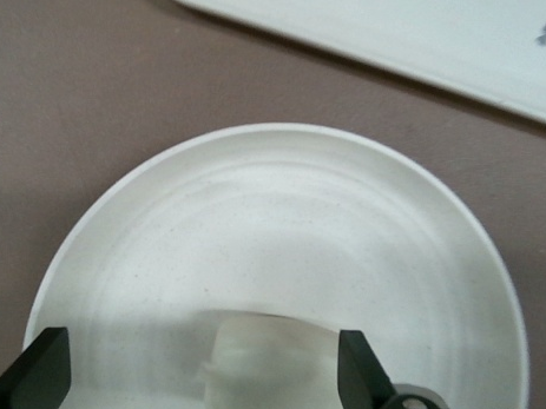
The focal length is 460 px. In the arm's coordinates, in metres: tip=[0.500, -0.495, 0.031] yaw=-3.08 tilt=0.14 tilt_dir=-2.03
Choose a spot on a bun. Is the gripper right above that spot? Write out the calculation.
Bun: pixel (270, 375)
Going straight down, the gripper lands at: (203, 331)
Error right in the picture ≈ 0.027 m
Error up in the picture ≈ -0.017 m
Picture right, in the arm's axes = (cos(yaw), sin(yaw)) = (cos(-3.08), sin(-3.08)) = (-0.998, -0.062)
Picture up, in the arm's axes = (-sin(yaw), cos(yaw)) = (0.062, -0.998)
Move = error right · picture right + error up · picture up = 0.027 · (-0.998, -0.062) + (-0.017) · (0.062, -0.998) = (-0.028, 0.015) m
Target = tip + move = (0.500, -0.495) + (-0.028, 0.015) = (0.472, -0.480) m
Length of the move = √((-0.028)² + 0.015²) = 0.032 m
Lined up (within 0.02 m)? 0.032 ≥ 0.02, so no
